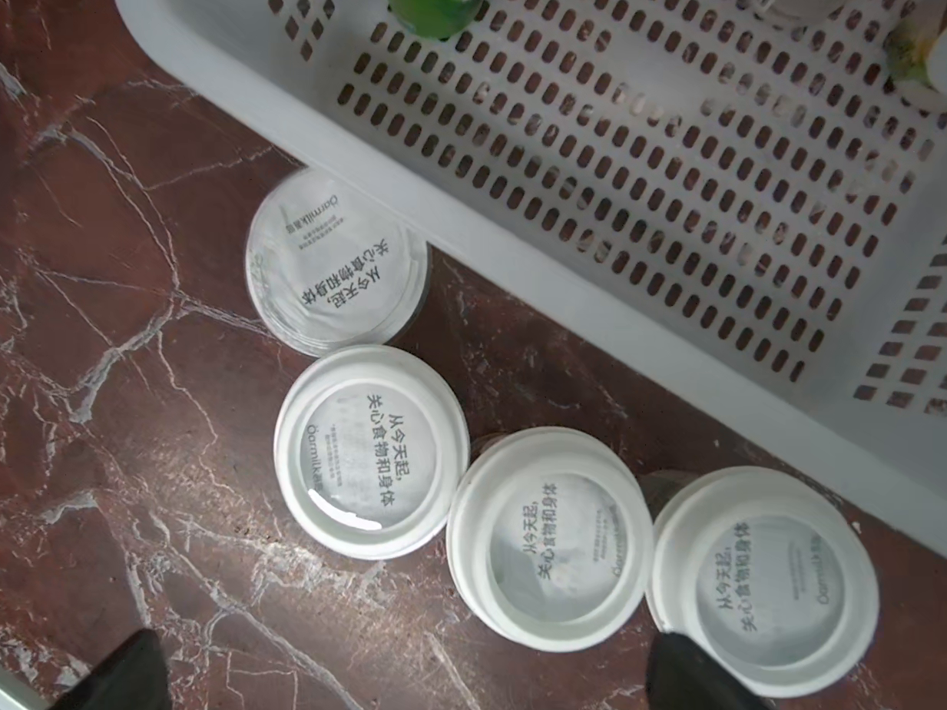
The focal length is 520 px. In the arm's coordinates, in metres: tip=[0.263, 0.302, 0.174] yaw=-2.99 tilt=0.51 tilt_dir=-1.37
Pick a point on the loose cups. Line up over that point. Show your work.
Loose cups: at (369, 452)
Going straight down, the gripper lands at: (413, 535)
Offset right in the picture ~ -0.016 m
Offset up in the picture ~ 0.026 m
Picture right, in the arm's axes = (cos(yaw), sin(yaw)) = (cos(-2.99), sin(-2.99)) = (-0.989, -0.151)
Picture up, in the arm's axes = (-sin(yaw), cos(yaw)) = (0.151, -0.989)
Move = offset right * picture right + offset up * picture up = -0.016 * (-0.989, -0.151) + 0.026 * (0.151, -0.989) = (0.020, -0.023) m
New position = tip + move = (0.263, 0.302) + (0.020, -0.023) = (0.283, 0.279) m
Distance to move = sqrt(0.020**2 + (-0.023)**2) = 0.030 m
Lined up before the move (within 0.02 m)? 0.030 >= 0.02, so no
